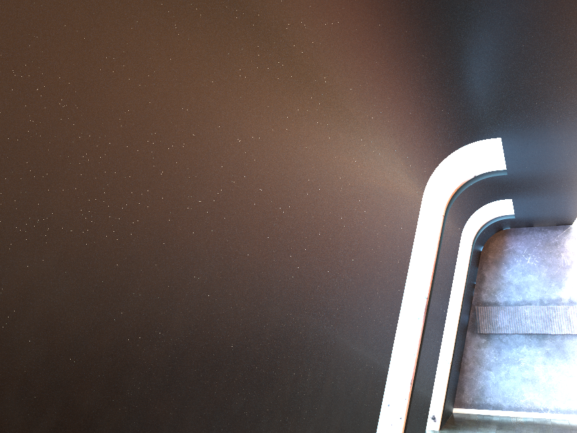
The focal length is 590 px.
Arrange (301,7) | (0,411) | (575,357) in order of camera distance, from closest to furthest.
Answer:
(0,411) → (301,7) → (575,357)

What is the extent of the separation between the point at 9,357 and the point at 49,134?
1.51 feet

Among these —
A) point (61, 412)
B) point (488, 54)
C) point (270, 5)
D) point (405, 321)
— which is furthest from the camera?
point (405, 321)

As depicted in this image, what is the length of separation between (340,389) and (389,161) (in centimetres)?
139

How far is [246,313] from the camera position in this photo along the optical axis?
2.21 meters

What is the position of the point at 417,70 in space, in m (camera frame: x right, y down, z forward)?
(0.71, -0.80, 3.15)

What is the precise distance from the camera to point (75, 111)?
123 centimetres

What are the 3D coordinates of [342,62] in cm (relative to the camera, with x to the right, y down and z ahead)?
(24, -68, 255)

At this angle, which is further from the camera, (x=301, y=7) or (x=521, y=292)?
(x=521, y=292)

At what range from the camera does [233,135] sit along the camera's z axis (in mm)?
1862

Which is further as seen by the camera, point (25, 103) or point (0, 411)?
point (0, 411)

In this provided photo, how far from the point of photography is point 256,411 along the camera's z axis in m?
2.49

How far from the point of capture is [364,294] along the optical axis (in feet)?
12.2

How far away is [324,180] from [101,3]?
162cm

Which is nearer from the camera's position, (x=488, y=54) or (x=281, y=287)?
(x=281, y=287)

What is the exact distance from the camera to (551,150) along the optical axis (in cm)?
514

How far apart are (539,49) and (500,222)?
684 centimetres

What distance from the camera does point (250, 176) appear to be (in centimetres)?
203

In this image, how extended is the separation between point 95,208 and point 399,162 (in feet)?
9.39

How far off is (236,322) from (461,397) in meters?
9.36

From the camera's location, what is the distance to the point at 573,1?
258 centimetres

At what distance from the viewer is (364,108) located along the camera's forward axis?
2999 mm

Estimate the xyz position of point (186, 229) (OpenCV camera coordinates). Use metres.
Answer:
(-0.30, 0.04, 1.73)
